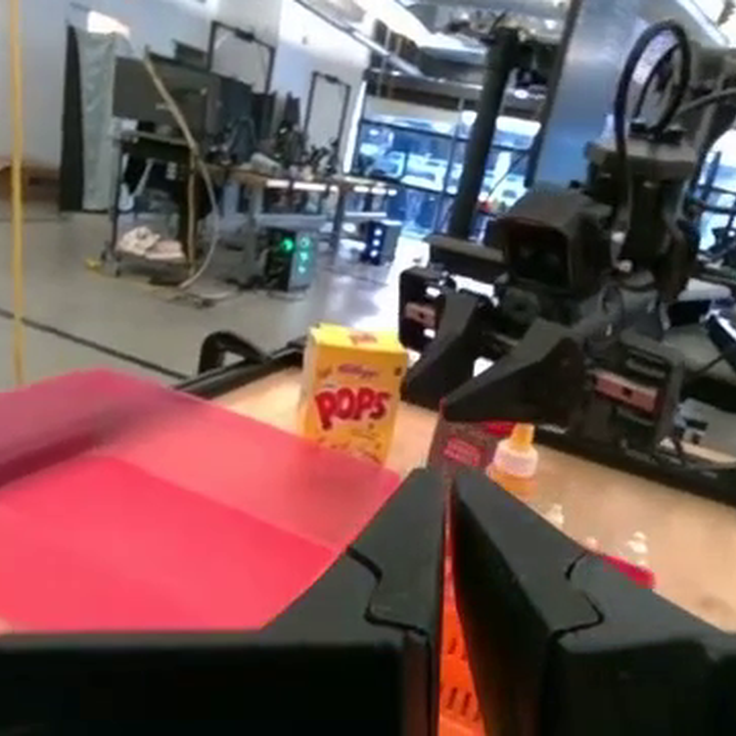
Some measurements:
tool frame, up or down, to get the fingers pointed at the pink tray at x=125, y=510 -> Down
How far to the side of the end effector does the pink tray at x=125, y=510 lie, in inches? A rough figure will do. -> Left by 7 inches
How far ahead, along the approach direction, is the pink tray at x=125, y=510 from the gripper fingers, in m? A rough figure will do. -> 0.28 metres
